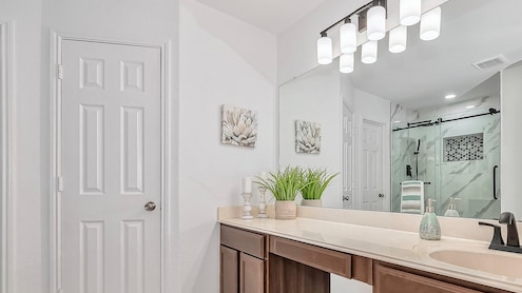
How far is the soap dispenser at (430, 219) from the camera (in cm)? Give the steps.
Endpoints: (430, 198), (430, 240)
Physical size ≈ 20.1 cm
Apparent size = 240 - 198 = 42 px
Focal length ≈ 300 px
Depth = focal length × physical size / apparent size = 300 × 20.1 / 42 = 143.6 cm
